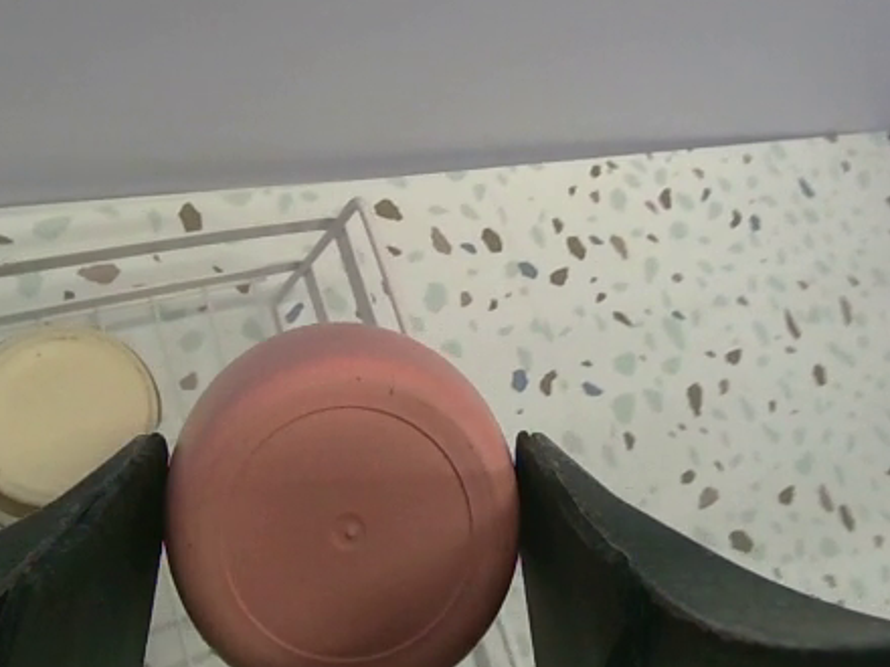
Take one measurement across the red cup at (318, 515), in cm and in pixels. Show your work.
Real size ≈ 5.5 cm
Opposite edges: (168, 515), (516, 515)
Apparent size = 516 − 168 = 348 px
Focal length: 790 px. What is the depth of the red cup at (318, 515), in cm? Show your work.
Depth = focal length × real size / apparent size = 790 × 5.5 / 348 = 12.5 cm
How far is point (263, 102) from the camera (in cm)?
40.8
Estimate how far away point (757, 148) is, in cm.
69.9
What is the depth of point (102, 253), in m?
0.43
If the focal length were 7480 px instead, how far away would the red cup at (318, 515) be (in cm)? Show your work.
Depth = focal length × real size / apparent size = 7480 × 5.5 / 348 = 118.2 cm
